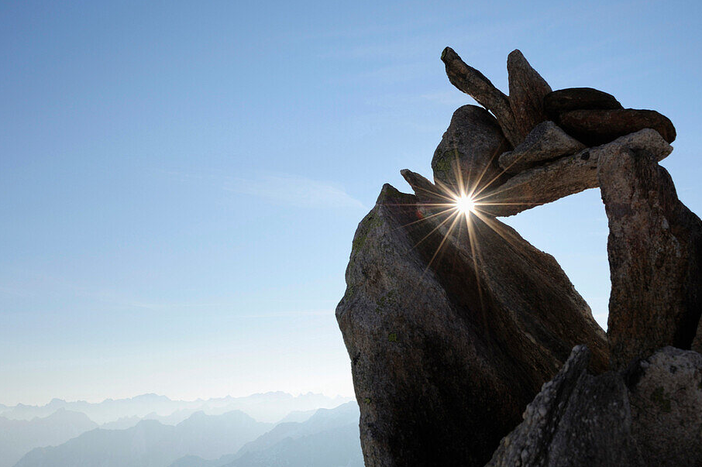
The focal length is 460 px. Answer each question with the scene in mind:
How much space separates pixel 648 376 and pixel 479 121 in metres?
13.8

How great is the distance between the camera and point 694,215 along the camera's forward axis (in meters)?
14.4

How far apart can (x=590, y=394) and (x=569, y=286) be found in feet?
50.8

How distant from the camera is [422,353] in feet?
54.1

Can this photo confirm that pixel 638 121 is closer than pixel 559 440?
No

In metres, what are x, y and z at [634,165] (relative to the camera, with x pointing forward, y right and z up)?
(13.91, 8.57, 2.05)

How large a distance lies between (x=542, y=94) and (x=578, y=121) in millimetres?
2217

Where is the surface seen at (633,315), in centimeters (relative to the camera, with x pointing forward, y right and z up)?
(1352, 824, -239)

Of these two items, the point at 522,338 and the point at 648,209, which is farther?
the point at 522,338

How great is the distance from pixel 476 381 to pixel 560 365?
117 inches

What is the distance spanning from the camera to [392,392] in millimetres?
16450

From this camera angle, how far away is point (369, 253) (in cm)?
1840

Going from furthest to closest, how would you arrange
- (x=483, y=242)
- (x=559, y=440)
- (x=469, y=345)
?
(x=483, y=242)
(x=469, y=345)
(x=559, y=440)

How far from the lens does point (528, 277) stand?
2112 cm

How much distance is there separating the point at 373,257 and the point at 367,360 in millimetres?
3909

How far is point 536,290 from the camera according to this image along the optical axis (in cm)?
2080

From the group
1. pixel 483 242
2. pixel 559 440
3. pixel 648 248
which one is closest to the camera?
pixel 559 440

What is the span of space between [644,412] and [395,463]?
25.5ft

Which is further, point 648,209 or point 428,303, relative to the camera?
point 428,303

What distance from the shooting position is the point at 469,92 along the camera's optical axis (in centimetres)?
2152

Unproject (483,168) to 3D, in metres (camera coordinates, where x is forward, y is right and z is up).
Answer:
(20.47, 5.95, 2.89)

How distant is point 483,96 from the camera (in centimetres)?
2099

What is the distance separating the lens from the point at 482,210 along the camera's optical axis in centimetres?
2164
